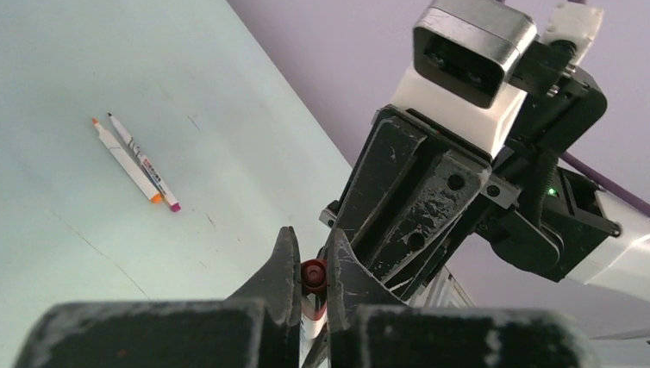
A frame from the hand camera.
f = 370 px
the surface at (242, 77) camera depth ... 60 centimeters
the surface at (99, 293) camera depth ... 33 centimeters
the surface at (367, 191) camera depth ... 18 centimeters
